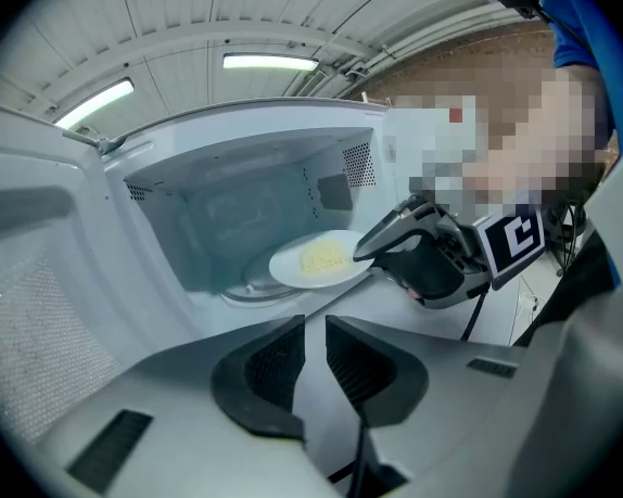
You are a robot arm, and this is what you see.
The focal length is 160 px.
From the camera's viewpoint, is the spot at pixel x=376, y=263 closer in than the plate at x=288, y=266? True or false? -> True
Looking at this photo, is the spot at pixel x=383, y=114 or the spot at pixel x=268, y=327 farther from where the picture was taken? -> That's the spot at pixel x=383, y=114.
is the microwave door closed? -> no, it's open
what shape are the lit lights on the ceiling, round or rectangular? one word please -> rectangular
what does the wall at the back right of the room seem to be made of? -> it looks like it's made of brick.
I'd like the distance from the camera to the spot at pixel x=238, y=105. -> Its depth is about 0.103 m.
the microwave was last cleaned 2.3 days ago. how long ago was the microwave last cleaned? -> the microwave was last cleaned 2.3 days ago.
